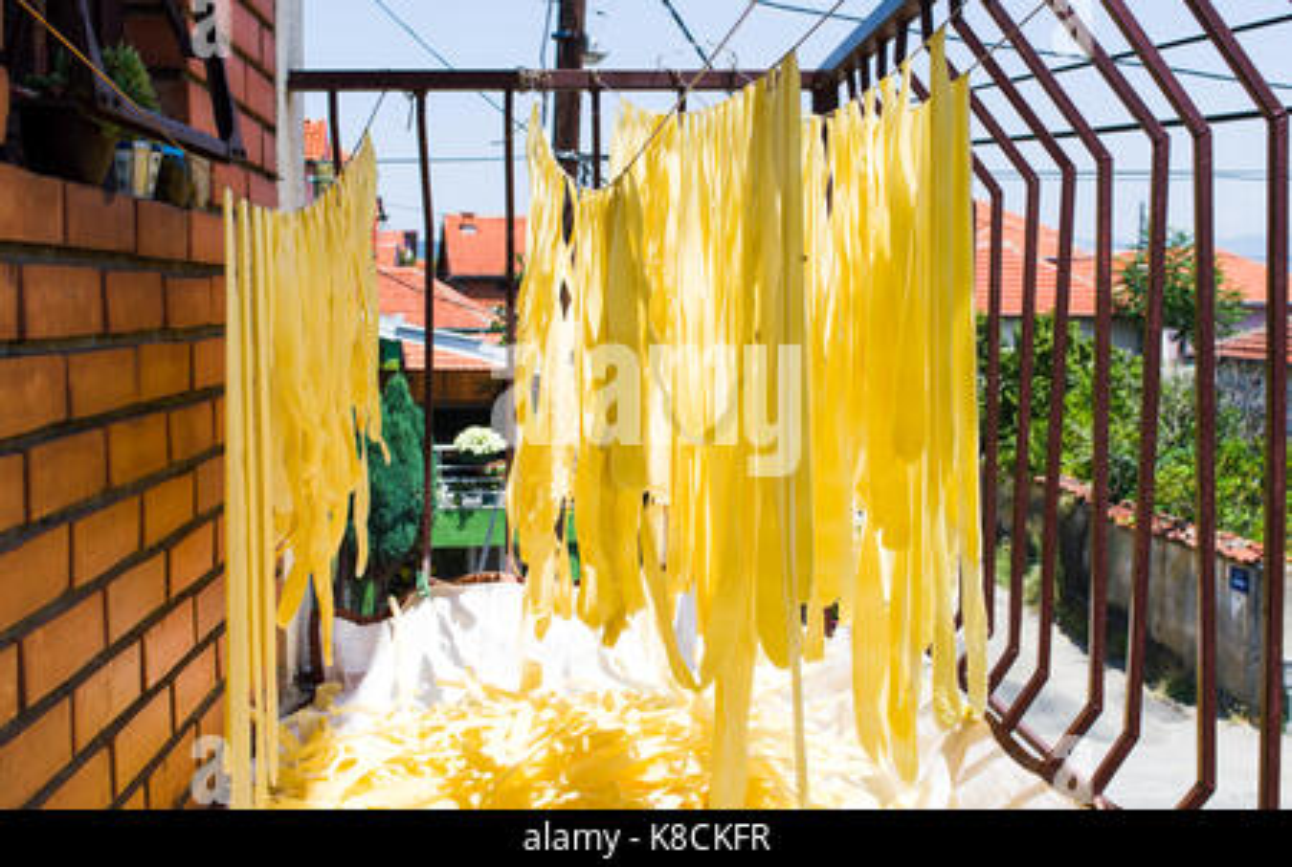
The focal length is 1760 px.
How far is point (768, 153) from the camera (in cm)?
190.4
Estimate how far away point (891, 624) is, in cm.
208.9
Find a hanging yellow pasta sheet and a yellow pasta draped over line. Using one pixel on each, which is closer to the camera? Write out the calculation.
Hanging yellow pasta sheet: at (294, 434), depth ≈ 261.5 cm
Yellow pasta draped over line: at (762, 397), depth ≈ 203.4 cm
Depths: 203.4 < 261.5
Answer: yellow pasta draped over line
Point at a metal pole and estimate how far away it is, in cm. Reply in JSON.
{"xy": [429, 340], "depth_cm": 344.2}
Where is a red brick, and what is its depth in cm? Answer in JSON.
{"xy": [61, 647], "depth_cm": 211.8}
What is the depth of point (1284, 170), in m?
2.048
